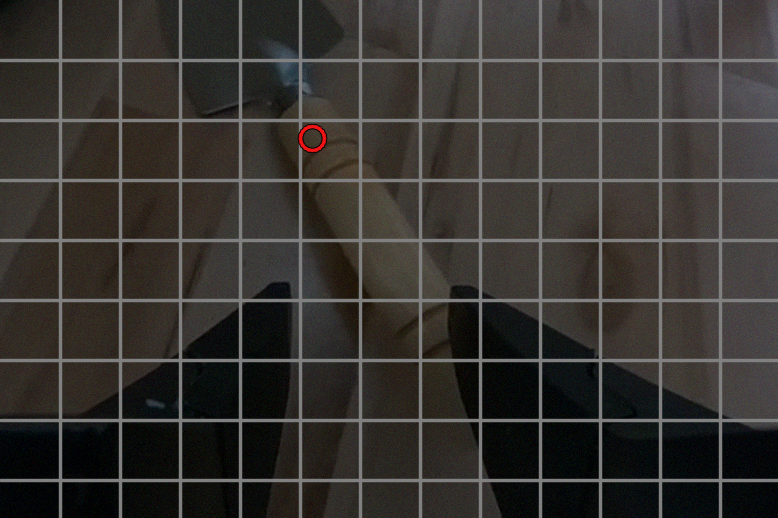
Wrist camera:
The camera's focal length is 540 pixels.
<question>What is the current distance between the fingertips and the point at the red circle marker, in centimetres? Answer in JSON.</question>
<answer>{"answer_cm": 5.7}</answer>
